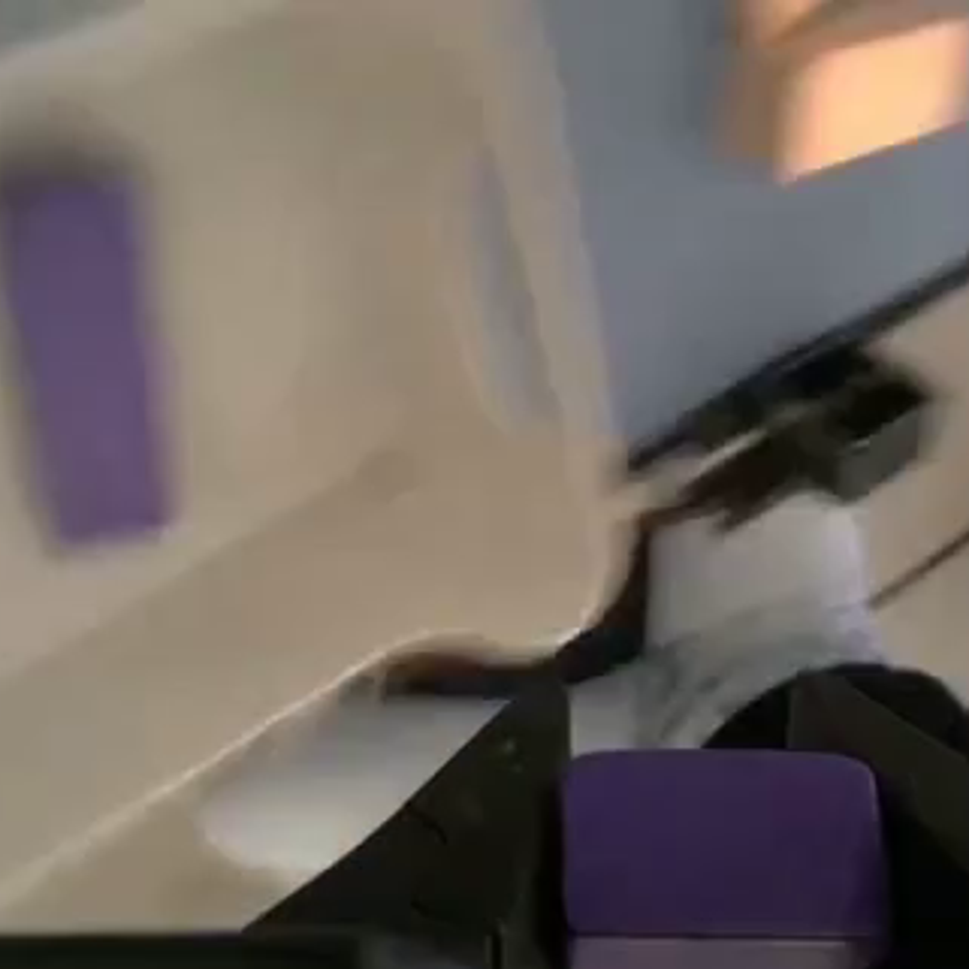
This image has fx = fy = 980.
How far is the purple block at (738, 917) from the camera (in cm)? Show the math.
Physical span ≈ 2.3 cm
Edges: (566, 917), (885, 917)
Apparent span = 885 - 566 = 319 px
Depth = focal length * physical span / apparent span = 980 * 2.3 / 319 = 7.1 cm
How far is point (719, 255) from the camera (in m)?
0.294
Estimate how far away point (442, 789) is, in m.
0.075
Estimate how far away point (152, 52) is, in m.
0.180
